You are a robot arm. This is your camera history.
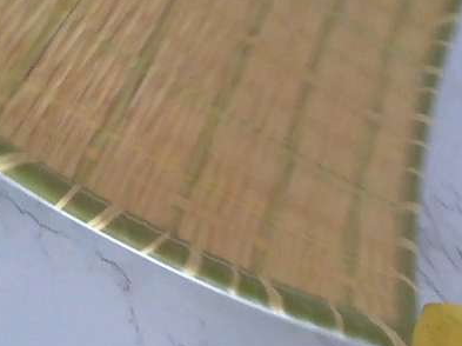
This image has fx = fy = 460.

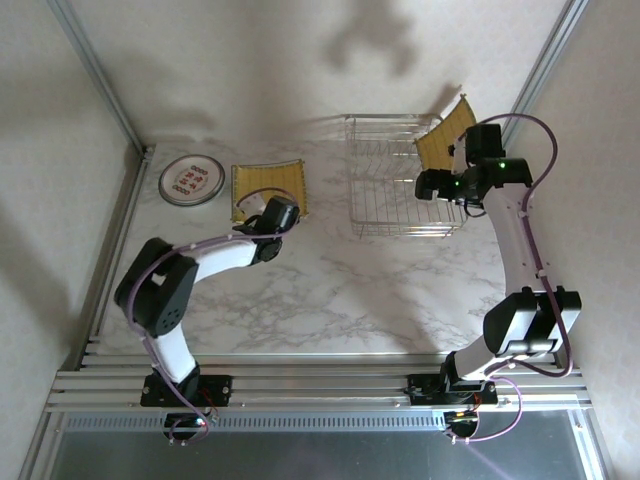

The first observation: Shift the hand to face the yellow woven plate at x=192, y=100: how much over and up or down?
0.3 centimetres to the right / 1.1 centimetres up
